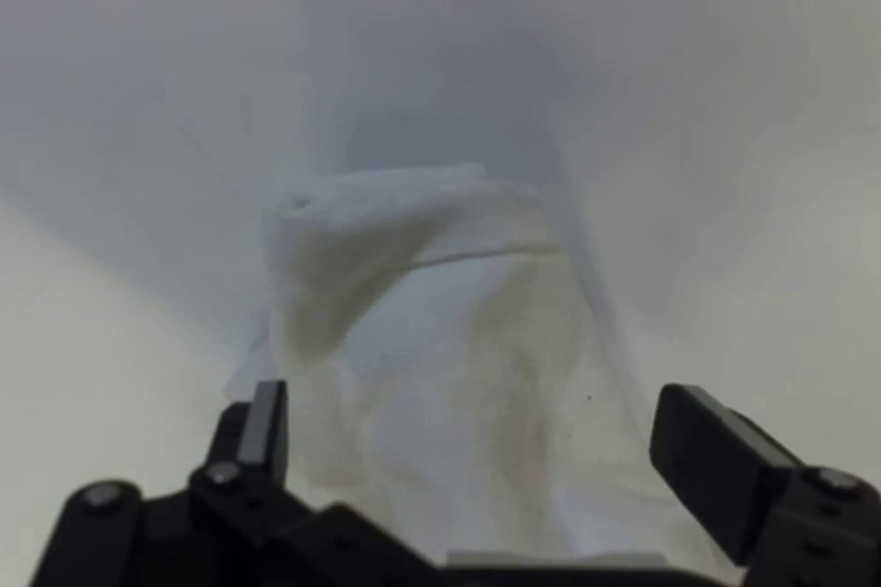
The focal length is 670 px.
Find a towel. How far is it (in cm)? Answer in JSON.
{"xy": [428, 339], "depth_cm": 19.0}
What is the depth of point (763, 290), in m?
0.214
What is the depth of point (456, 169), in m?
0.189
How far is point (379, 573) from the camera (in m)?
0.086
